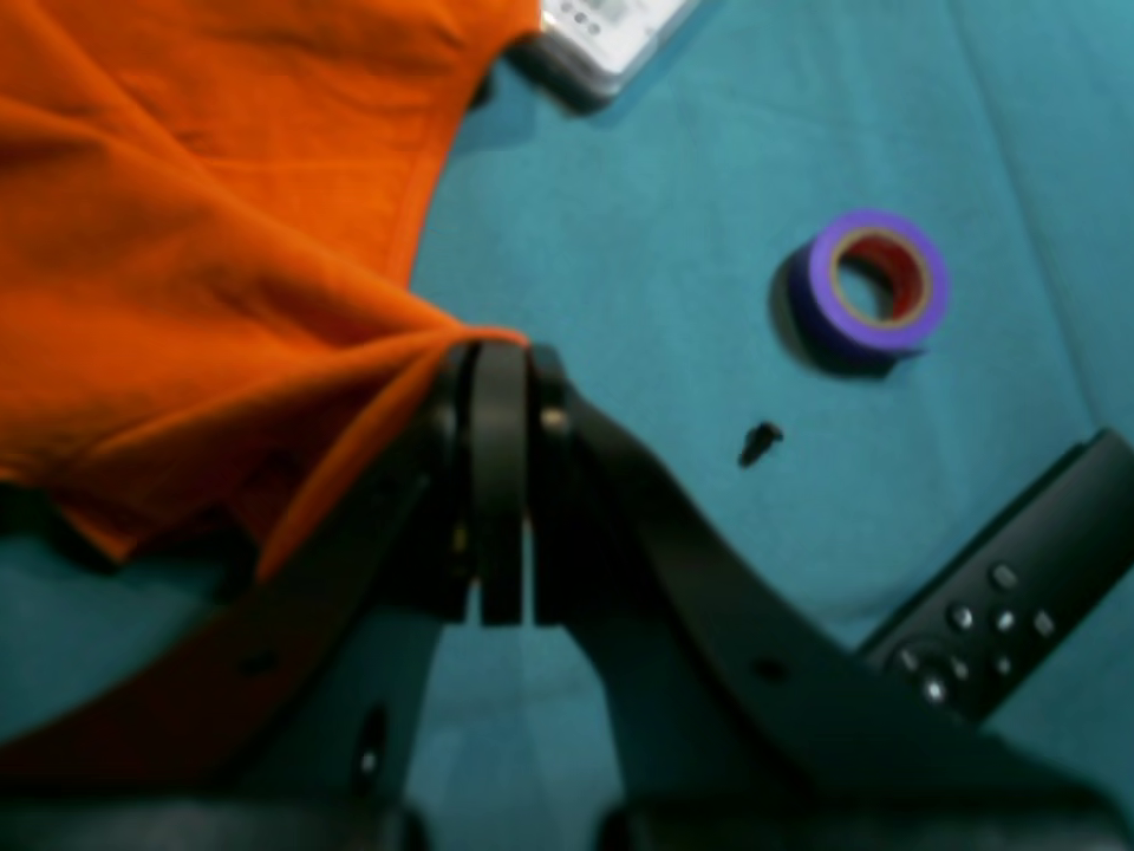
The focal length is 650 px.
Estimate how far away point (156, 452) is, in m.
0.16
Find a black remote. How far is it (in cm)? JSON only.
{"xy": [1023, 609], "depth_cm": 21.3}
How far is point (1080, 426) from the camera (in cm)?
24.3
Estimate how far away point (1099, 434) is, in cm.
23.6
